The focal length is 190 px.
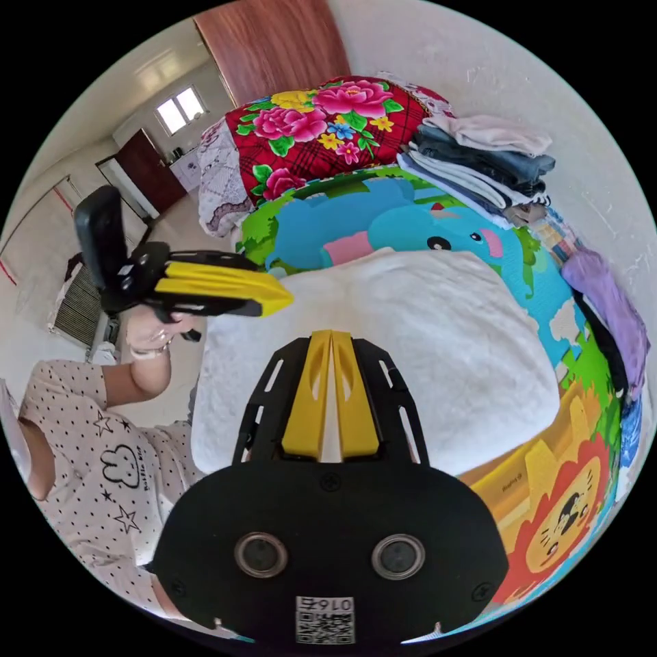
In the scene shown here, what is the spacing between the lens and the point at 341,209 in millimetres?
478

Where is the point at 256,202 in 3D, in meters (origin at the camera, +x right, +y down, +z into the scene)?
(-0.254, -0.448, 0.547)

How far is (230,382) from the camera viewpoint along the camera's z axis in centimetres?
27.9

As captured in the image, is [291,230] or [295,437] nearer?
[295,437]

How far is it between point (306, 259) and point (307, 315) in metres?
0.178

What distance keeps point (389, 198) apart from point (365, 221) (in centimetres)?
14.4

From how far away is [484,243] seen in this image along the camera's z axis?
355 mm

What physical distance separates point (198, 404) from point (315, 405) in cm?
30.3

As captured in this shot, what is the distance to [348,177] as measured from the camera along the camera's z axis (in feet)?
1.801

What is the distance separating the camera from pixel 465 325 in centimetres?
26.0

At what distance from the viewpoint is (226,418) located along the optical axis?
254 millimetres

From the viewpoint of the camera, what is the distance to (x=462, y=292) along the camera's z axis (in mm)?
276

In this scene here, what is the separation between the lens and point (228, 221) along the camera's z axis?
558mm

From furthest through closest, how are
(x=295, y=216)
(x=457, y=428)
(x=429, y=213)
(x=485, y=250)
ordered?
(x=295, y=216) > (x=429, y=213) > (x=485, y=250) > (x=457, y=428)

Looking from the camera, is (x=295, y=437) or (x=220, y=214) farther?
(x=220, y=214)

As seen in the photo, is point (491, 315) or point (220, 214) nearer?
point (491, 315)

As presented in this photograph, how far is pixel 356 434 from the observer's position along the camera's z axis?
0.063m

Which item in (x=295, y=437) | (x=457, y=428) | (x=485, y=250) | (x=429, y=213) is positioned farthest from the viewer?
(x=429, y=213)

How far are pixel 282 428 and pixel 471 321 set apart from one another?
315 millimetres

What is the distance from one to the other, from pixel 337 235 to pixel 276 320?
0.895 feet

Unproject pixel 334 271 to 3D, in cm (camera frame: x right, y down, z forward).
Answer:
(0.7, -11.4, 34.6)

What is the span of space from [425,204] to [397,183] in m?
0.146

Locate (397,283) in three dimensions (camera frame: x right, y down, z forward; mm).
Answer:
(112, -83, 306)
